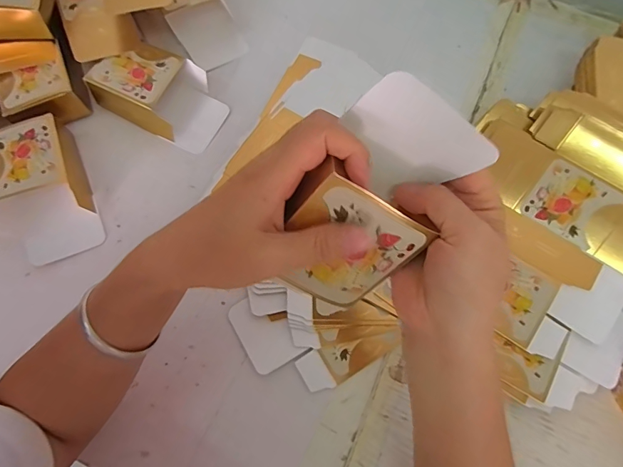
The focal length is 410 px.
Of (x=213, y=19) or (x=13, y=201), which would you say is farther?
(x=213, y=19)

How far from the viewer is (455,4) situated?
0.53 metres

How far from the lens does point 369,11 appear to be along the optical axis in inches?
20.66

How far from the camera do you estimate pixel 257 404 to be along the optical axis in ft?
1.20

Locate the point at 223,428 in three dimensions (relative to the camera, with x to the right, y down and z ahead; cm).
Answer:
(-7.7, 16.8, 35.8)

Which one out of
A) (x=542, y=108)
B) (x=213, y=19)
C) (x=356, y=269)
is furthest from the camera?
(x=213, y=19)

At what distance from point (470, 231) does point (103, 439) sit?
0.34 m

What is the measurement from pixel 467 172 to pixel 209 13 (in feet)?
1.34

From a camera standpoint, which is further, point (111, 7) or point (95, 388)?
point (111, 7)

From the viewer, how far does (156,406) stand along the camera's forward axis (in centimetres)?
35.8

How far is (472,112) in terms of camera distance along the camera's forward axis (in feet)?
1.55

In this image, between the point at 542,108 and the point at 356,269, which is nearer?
the point at 356,269

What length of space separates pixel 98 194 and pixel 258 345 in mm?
228

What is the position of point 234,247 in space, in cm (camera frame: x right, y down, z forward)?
(-3.8, 0.7, 20.1)

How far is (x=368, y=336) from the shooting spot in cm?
37.9

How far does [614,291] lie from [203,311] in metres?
0.37

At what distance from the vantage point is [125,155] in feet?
1.43

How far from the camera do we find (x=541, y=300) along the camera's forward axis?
370 mm

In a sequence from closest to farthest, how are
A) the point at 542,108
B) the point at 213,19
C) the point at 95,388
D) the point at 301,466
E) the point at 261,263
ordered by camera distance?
the point at 261,263 < the point at 95,388 < the point at 301,466 < the point at 542,108 < the point at 213,19

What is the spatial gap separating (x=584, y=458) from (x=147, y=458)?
37.1 cm

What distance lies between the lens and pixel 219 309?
0.39 meters

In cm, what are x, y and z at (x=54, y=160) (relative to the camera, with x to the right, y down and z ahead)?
(-24.8, -7.1, 38.4)

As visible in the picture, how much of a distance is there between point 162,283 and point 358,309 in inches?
8.19
